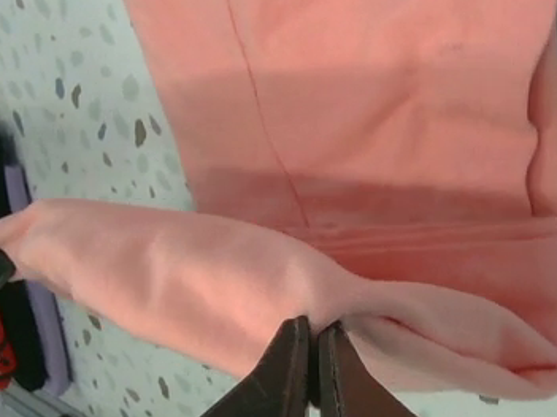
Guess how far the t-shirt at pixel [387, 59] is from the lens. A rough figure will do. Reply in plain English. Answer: Looks like 25 cm.
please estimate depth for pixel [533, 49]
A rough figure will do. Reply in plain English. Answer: Around 20 cm.
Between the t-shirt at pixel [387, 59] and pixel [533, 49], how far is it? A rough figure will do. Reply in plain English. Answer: Approximately 6 cm.
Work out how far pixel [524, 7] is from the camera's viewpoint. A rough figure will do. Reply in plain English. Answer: It's 20 cm away.
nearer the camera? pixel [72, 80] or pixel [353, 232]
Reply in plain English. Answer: The nearer one is pixel [353, 232].
